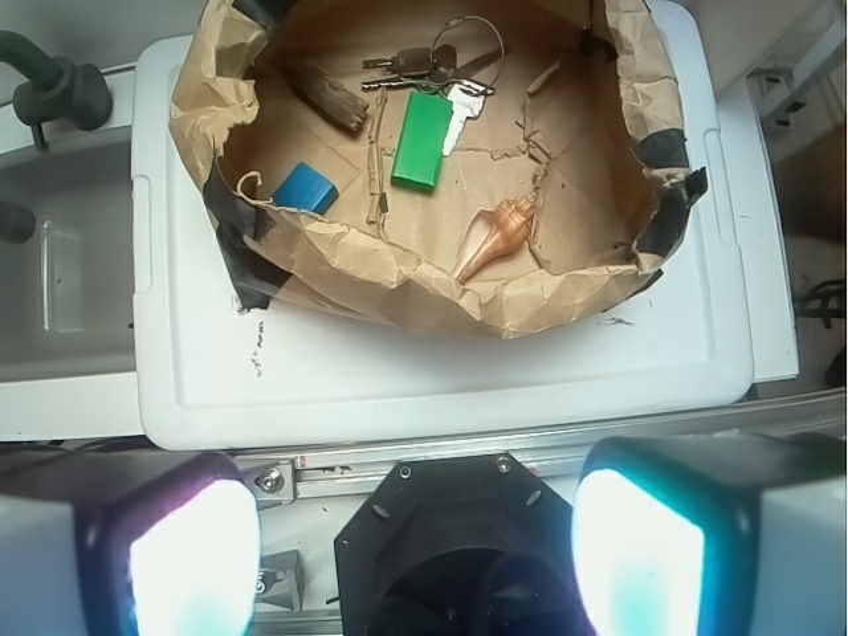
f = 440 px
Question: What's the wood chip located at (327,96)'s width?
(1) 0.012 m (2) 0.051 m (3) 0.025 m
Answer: 3

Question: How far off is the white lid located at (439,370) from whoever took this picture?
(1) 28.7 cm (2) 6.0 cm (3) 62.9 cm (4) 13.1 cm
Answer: 1

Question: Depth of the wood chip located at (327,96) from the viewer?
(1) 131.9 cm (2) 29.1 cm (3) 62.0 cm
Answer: 2

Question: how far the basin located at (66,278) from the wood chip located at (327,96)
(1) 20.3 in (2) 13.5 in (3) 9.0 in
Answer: 3

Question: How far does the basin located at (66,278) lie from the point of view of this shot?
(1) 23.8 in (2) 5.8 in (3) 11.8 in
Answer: 3

